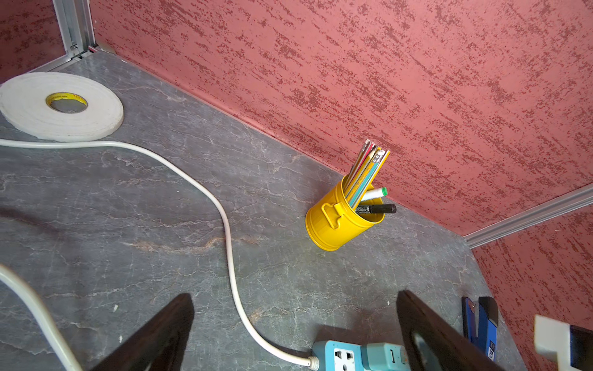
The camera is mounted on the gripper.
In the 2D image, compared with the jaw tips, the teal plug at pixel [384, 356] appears lower.
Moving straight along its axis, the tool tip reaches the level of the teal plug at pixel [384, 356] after 80 millimeters.
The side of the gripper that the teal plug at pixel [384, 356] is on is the right.
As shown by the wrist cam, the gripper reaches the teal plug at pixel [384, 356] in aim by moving down.
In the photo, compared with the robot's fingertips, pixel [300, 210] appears higher.
